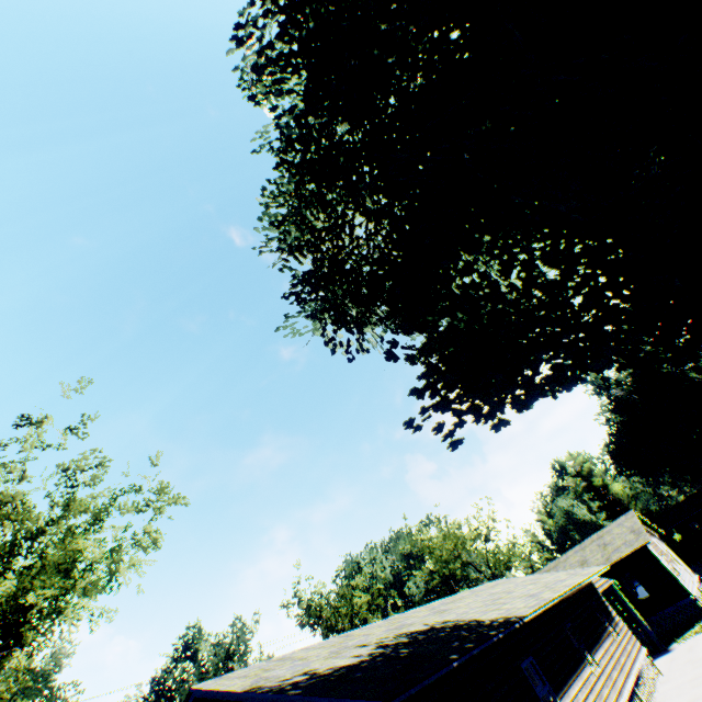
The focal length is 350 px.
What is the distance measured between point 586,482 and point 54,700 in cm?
10116

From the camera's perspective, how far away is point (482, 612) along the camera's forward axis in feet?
41.2

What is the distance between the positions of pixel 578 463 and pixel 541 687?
265 ft

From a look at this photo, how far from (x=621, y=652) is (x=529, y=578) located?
4.95 meters

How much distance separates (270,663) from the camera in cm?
1072

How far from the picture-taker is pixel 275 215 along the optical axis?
18.1m

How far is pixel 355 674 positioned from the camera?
25.9ft

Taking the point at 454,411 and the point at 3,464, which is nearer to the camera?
the point at 454,411

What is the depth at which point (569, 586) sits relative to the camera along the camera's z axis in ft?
48.7

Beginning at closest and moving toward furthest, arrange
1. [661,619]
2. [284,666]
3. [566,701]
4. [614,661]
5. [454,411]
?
[454,411], [284,666], [566,701], [614,661], [661,619]

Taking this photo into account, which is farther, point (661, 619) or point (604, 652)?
point (661, 619)

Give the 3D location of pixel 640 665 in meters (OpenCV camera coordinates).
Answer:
(13.70, 14.90, 16.64)

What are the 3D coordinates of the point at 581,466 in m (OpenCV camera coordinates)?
(52.25, 26.19, 79.44)

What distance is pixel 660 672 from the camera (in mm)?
17375

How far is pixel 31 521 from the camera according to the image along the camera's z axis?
1360 cm

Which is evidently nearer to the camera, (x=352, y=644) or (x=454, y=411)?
(x=454, y=411)

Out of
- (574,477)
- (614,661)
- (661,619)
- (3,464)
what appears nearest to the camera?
(3,464)

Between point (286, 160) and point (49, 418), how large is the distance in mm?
14052

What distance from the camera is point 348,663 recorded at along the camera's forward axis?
897cm

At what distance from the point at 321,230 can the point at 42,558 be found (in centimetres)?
1523

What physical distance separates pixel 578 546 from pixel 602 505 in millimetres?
55342

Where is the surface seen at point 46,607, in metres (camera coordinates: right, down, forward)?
(-15.01, 12.63, 17.31)

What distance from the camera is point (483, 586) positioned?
21.2 meters
